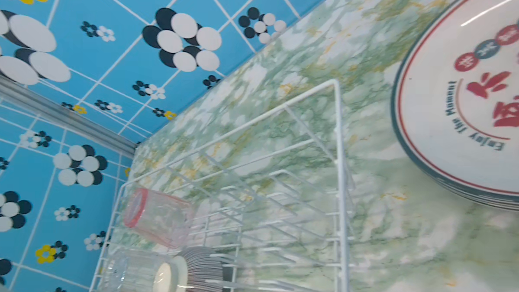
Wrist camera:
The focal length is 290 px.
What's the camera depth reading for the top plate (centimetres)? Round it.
Around 23 cm
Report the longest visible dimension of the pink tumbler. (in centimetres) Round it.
Around 11 cm
